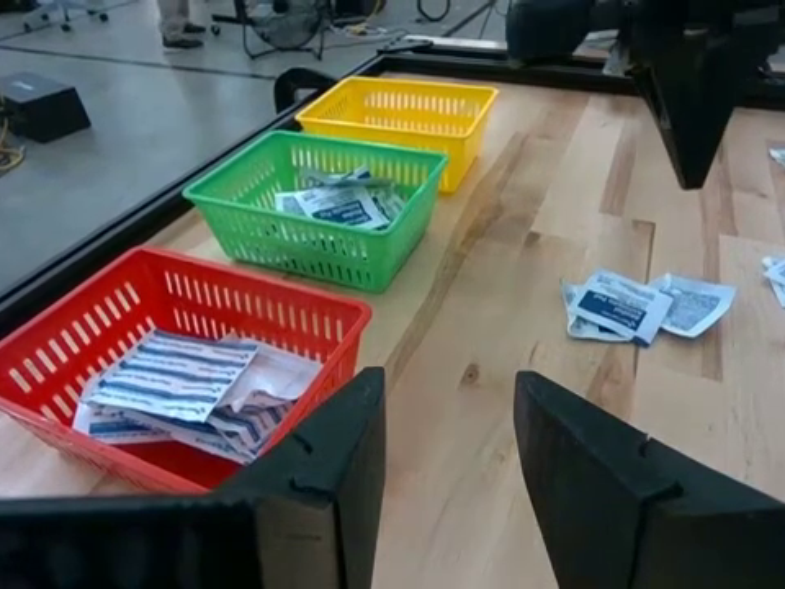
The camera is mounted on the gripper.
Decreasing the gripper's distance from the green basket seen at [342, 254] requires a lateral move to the left.
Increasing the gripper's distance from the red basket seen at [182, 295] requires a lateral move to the right.
